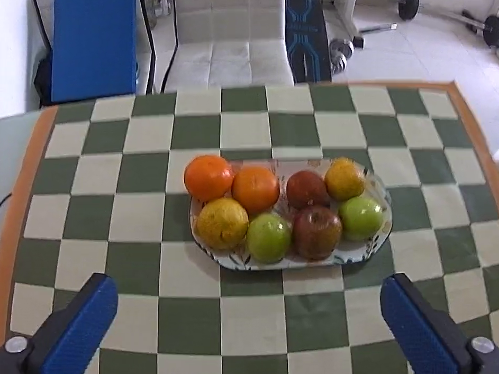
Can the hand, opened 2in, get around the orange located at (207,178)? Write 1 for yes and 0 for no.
0
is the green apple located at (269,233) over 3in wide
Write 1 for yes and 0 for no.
0
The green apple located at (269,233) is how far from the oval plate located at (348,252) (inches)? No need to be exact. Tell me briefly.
It comes to 5in.
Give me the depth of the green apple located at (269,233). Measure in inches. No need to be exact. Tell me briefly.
It's 14in away.
